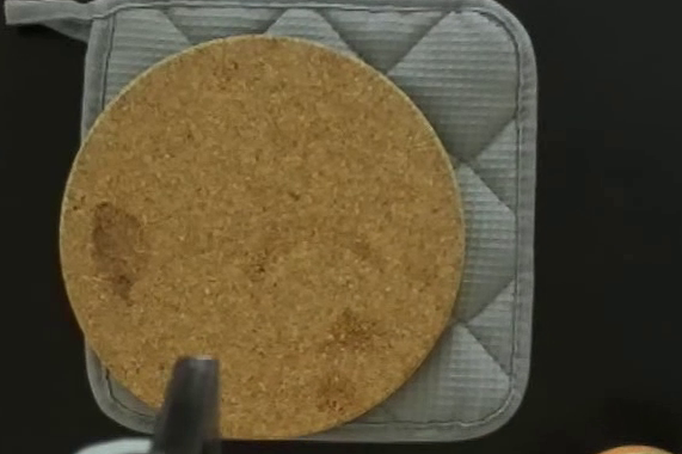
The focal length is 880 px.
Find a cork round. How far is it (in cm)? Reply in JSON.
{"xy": [265, 225], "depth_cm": 38.8}
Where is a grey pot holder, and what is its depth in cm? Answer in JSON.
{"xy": [441, 40], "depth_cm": 39.4}
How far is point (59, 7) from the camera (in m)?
0.396
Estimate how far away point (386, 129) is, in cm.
38.7
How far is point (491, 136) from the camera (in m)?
0.396
